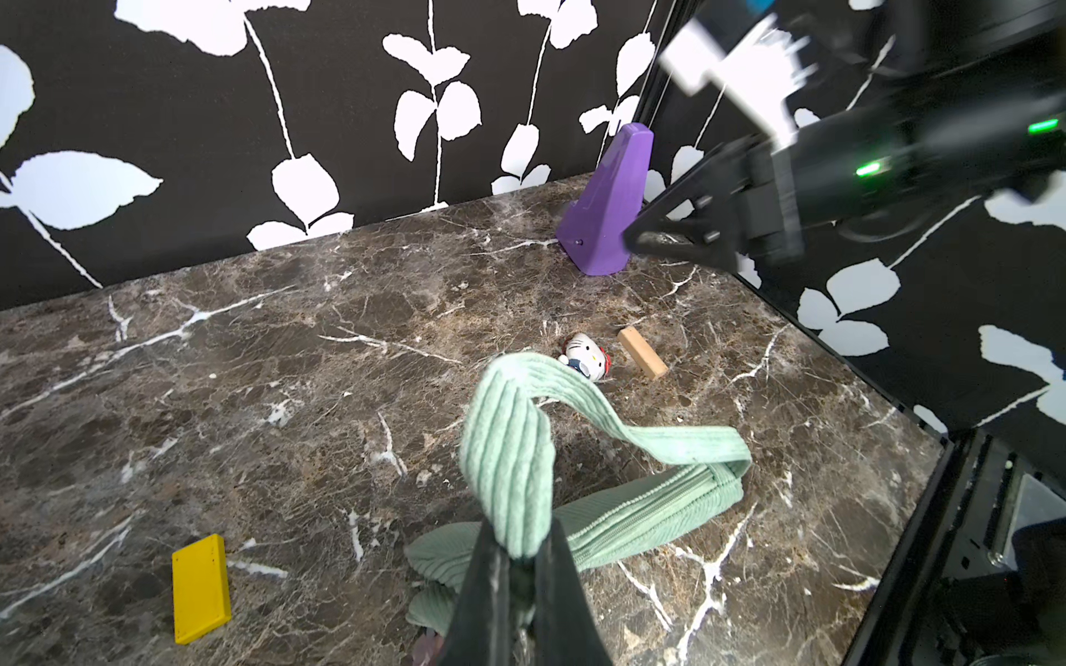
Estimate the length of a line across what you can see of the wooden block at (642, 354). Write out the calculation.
Real size ≈ 7.7 cm
Edge pixels: (622, 329), (660, 376)
Apparent size = √((660 - 622)² + (376 - 329)²) = 60 px
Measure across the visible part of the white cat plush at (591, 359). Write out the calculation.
Real size ≈ 6.0 cm
Edge pixels: (566, 344), (608, 369)
Apparent size = √((608 - 566)² + (369 - 344)²) = 49 px
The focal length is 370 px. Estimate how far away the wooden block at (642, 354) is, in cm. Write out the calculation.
Distance = focal length · real size / apparent size = 370 · 7.7 / 60 = 47.5 cm
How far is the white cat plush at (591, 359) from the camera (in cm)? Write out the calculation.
Distance = focal length · real size / apparent size = 370 · 6.0 / 49 = 45.3 cm
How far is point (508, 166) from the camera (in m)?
0.693
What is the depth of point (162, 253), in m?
0.457
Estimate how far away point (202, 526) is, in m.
0.309
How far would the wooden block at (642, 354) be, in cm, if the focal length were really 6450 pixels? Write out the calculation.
Distance = focal length · real size / apparent size = 6450 · 7.7 / 60 = 827.8 cm
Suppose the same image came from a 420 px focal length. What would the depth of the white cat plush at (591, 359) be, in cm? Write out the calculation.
Distance = focal length · real size / apparent size = 420 · 6.0 / 49 = 51.4 cm
